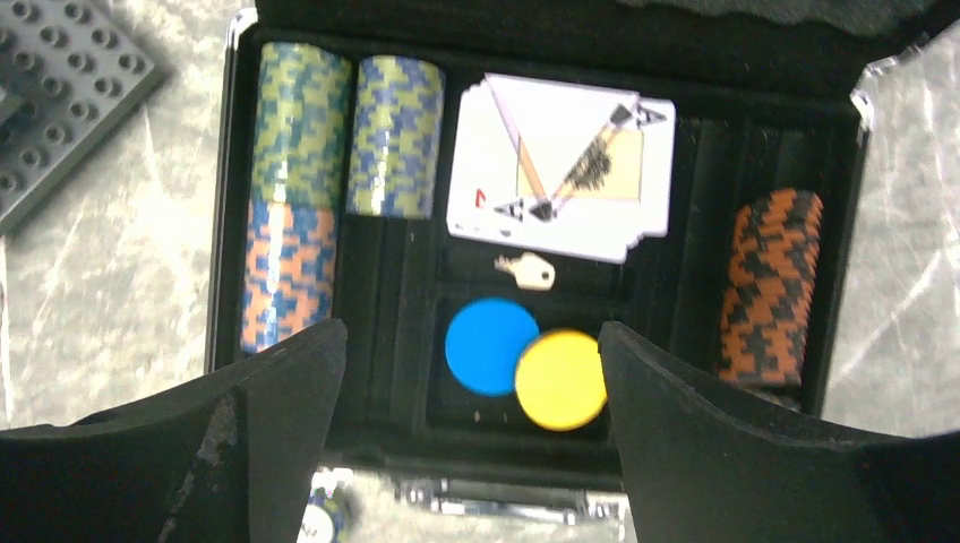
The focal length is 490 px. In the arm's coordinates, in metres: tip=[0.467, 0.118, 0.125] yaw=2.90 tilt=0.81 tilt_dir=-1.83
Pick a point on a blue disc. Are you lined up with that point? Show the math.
Blue disc: pixel (491, 333)
Where the gripper would land if it went straight down: (475, 294)
Gap right in the image ≈ 0.008 m
Gap up in the image ≈ -0.020 m
Image right, in the arm's axes = (cos(yaw), sin(yaw)) = (cos(2.90), sin(2.90)) = (-0.971, 0.239)
Image up, in the arm's axes = (-sin(yaw), cos(yaw)) = (-0.239, -0.971)
Move = gap right × image right + gap up × image up = 0.008 × (-0.971, 0.239) + (-0.020) × (-0.239, -0.971) = (-0.003, 0.021) m
New position = tip + move = (0.467, 0.118) + (-0.003, 0.021) = (0.464, 0.139) m
Distance to move = √((-0.003)² + 0.021²) = 0.021 m
Lined up (within 0.02 m)? 0.021 ≥ 0.02, so no
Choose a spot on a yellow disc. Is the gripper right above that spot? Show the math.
Yellow disc: pixel (562, 389)
Where the gripper would land if it went straight down: (475, 294)
Gap right in the image ≈ 0.043 m
Gap up in the image ≈ -0.048 m
Image right, in the arm's axes = (cos(yaw), sin(yaw)) = (cos(2.90), sin(2.90)) = (-0.971, 0.239)
Image up, in the arm's axes = (-sin(yaw), cos(yaw)) = (-0.239, -0.971)
Move = gap right × image right + gap up × image up = 0.043 × (-0.971, 0.239) + (-0.048) × (-0.239, -0.971) = (-0.030, 0.057) m
New position = tip + move = (0.467, 0.118) + (-0.030, 0.057) = (0.437, 0.175) m
Distance to move = √((-0.030)² + 0.057²) = 0.064 m
Lined up (within 0.02 m)? 0.064 ≥ 0.02, so no
